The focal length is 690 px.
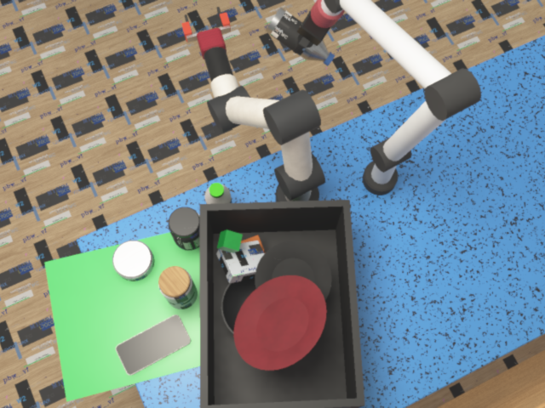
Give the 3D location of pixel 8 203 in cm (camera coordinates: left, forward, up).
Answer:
(95.5, 252.7, 0.2)

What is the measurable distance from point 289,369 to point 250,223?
1.041ft

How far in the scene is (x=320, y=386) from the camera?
1.424m

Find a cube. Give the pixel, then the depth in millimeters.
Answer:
(229, 241), 1362 millimeters

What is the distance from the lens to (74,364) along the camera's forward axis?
1.440 m

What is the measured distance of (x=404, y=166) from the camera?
1589 mm

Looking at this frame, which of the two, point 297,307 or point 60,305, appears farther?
point 60,305

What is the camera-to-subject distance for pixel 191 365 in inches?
56.70

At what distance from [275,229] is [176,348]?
0.327m

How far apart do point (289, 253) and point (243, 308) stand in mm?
145

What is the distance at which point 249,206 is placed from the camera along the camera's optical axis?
54.06 inches

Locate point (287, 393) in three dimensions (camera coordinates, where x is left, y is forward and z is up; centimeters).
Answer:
(-3.1, 142.0, -39.1)

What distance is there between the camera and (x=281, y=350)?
1.288 metres

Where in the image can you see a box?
(241, 261)

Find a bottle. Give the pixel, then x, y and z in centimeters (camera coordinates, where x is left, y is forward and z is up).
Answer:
[289,36], at (-3.8, 156.5, 38.1)

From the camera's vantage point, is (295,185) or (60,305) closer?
(295,185)

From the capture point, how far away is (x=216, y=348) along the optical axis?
1448mm

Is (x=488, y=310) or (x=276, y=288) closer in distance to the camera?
(x=276, y=288)

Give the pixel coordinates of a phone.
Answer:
(152, 344)

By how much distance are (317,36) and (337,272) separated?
19.92 inches

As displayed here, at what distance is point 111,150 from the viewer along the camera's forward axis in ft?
8.519
